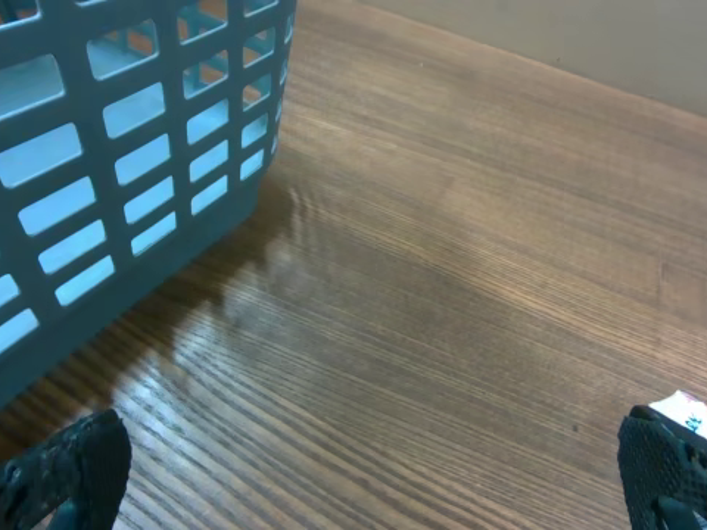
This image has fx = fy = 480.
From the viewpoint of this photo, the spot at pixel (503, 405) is 24.7 cm away.
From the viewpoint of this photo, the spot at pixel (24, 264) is 17.1 cm away.
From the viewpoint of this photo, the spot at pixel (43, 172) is 15.6 cm away.
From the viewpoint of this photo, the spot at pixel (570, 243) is 33.7 cm away.
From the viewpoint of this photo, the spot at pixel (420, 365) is 25.7 cm away.
